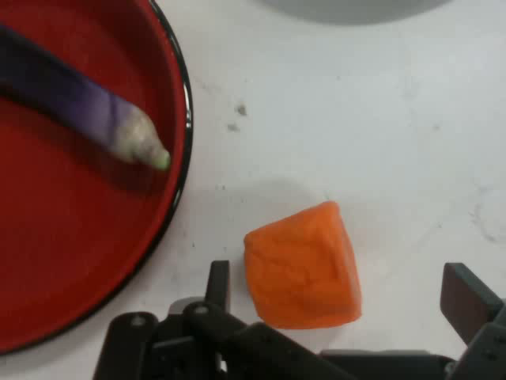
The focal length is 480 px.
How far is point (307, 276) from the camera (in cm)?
21.5
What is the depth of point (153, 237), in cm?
25.1
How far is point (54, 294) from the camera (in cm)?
27.1
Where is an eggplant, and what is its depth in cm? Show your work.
Position in the image: (35, 78)
Endpoints: (67, 125), (92, 81)
Apparent span = √((92 - 67)² + (125 - 81)²) = 51 px
Actual span ≈ 2.7 cm
Depth = focal length × actual span / apparent span = 480 × 2.7 / 51 = 25.4 cm
